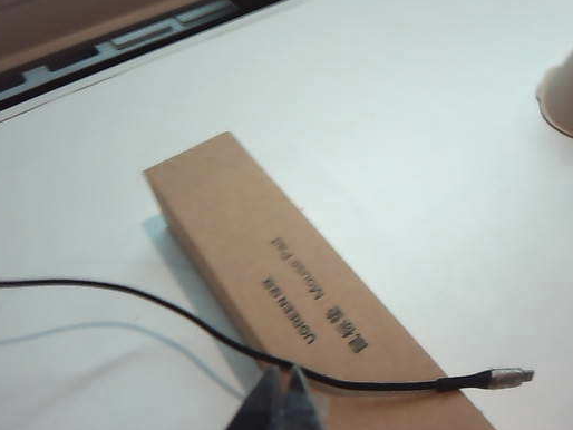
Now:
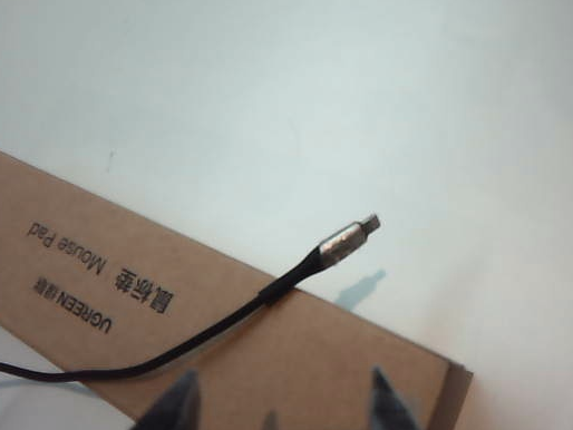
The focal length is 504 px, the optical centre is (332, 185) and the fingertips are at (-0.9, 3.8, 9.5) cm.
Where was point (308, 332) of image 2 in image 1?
[461, 426]
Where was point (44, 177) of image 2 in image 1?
[293, 210]
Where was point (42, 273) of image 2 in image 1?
[273, 275]
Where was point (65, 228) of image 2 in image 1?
[300, 254]
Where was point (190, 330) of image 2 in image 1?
[373, 376]
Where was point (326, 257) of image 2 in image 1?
[492, 381]
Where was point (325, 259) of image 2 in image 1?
[492, 382]
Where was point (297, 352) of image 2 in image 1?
out of view
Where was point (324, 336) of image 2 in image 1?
out of view
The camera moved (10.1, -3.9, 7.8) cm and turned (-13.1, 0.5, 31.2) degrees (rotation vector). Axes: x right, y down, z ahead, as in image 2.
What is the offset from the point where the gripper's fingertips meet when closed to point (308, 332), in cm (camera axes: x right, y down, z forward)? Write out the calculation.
Match in image 1: (461, 426)
Lens distortion: small
Without the rotation = (461, 426) rotated by (13.1, -0.5, -31.2) degrees = (519, 210)
Disparity in x = 519 - 308 = 211 px
Pixels from centre = 519 - 332 = 187 px
Depth = (focal length × move right - pixels from centre × move ahead) / disparity = (504 × 10.1 - 187 × 7.8) / 211 = (5090.4 - 1458.6) / 211 = 3631.8 / 211 = 17.2 cm
Right of the camera = (x - centre x) × depth / focal length = (308 - 332) × 17.2 / 504 = -0.8 cm
Down from the camera = (y - centre y) × depth / focal length = (332 - 185) × 17.2 / 504 = 5.0 cm
From the fingertips = (right, down, depth) - fingertips = (-0.8, 5.0, 17.2) - (-0.9, 3.8, 9.5) = (0.1, 1.2, 7.7) cm
If I closed now, would that point be between the fingertips? no
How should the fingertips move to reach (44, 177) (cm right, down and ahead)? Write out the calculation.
Match in image 1: (293, 210)
Lens distortion: small
Without the rotation = (293, 210) rotated by (13.1, -0.5, -31.2) degrees = (276, 118)
Disparity in x = 276 - 44 = 232 px
Pixels from centre = 276 - 332 = -56 px
Depth = (focal length × move right - pixels from centre × move ahead) / disparity = (504 × 10.1 - (-56) × 7.8) / 232 = (5090.4 - (-436.8)) / 232 = 5527.2 / 232 = 23.8 cm
Right of the camera = (x - centre x) × depth / focal length = (44 - 332) × 23.8 / 504 = -13.6 cm
Down from the camera = (y - centre y) × depth / focal length = (177 - 185) × 23.8 / 504 = -0.4 cm
From the fingertips = (right, down, depth) - fingertips = (-13.6, -0.4, 23.8) - (-0.9, 3.8, 9.5) = (-12.7, -4.2, 14.3) cm
If I closed now, would that point be between the fingertips? no
